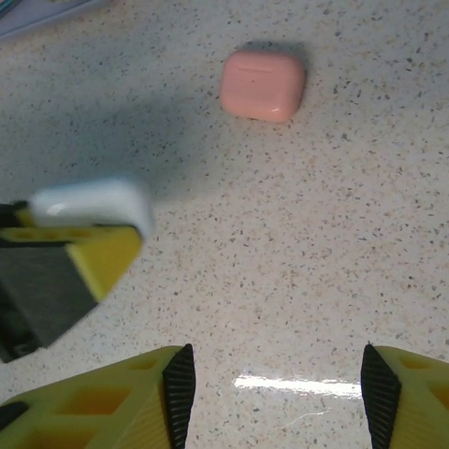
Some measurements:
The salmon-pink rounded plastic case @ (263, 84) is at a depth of 9in.
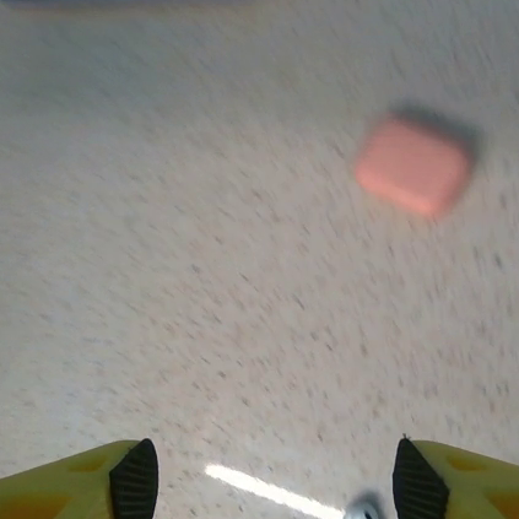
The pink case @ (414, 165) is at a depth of 10in.
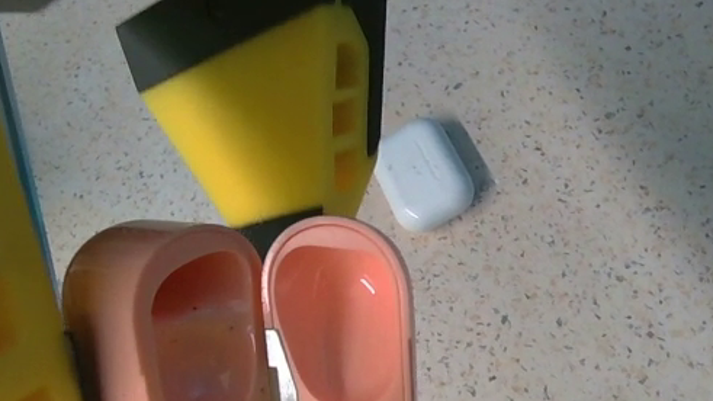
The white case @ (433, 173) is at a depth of 11in.
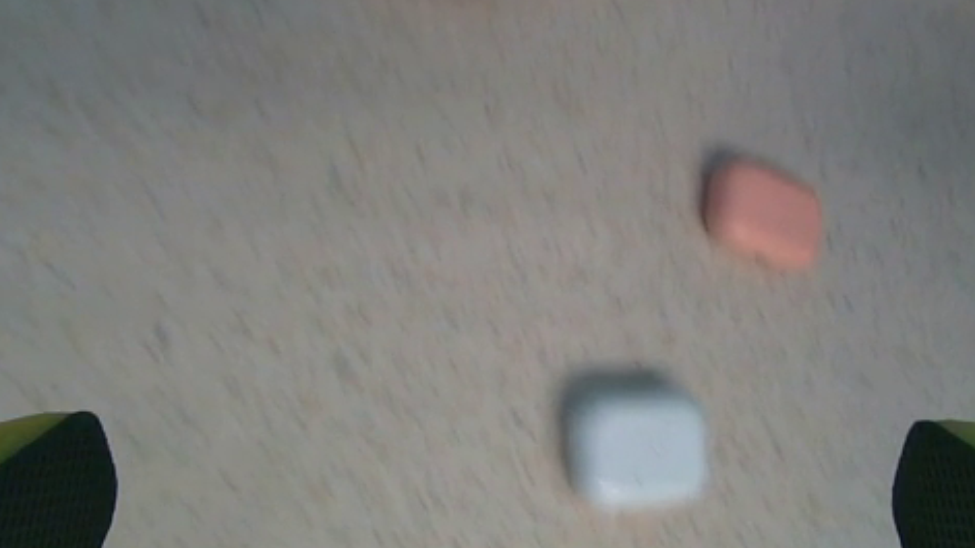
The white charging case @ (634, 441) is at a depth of 13in.
